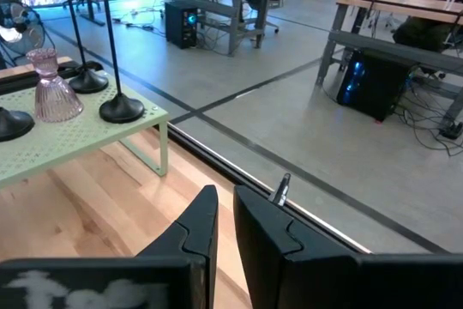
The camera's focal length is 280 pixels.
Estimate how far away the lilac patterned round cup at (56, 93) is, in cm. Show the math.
True size ≈ 10.1 cm
Edges: (50, 48), (60, 121)
Size in the image = √((60 - 50)² + (121 - 48)²) = 74 px
Distance = focal length × true size / size in the image = 280 × 10.1 / 74 = 38.2 cm
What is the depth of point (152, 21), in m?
4.331
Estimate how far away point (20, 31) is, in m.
3.126
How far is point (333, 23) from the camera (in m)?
2.572
